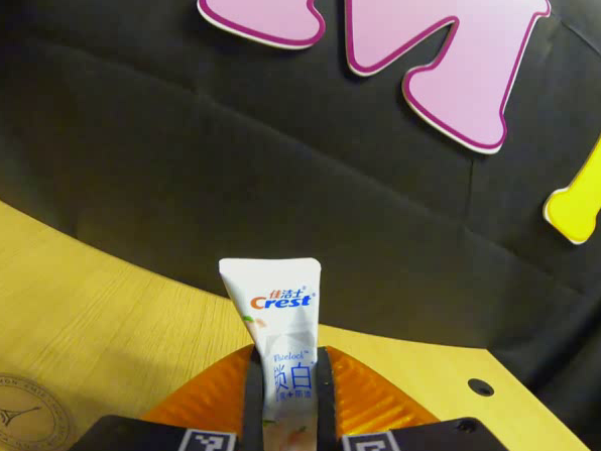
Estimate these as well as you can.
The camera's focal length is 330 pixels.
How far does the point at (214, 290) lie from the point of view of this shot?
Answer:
15.8 inches
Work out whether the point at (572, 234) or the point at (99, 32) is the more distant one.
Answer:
the point at (572, 234)
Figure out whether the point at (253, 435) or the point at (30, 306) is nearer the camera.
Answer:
the point at (253, 435)
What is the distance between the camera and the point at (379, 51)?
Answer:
9.9 inches
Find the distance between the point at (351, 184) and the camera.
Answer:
12.6 inches
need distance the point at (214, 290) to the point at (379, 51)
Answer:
14.4 inches
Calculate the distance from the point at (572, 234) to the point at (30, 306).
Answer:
28.1 inches
